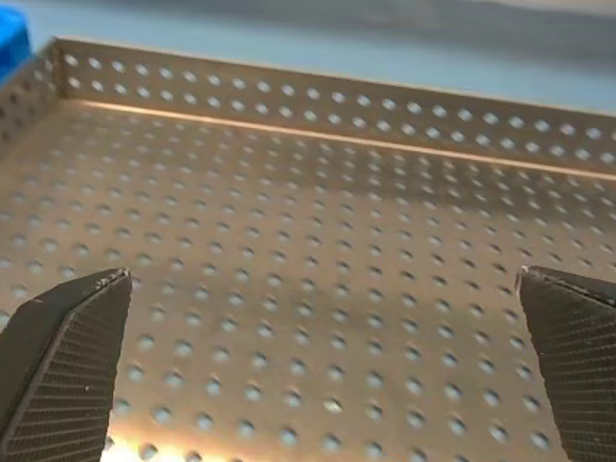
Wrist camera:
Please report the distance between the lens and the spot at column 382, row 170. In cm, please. about 36.8 centimeters
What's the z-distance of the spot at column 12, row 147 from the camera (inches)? about 13.0 inches
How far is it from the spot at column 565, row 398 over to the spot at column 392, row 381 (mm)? about 166 millimeters
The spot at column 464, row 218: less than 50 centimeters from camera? yes
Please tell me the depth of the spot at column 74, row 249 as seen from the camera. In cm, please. about 28.1 centimeters
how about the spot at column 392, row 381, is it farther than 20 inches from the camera no
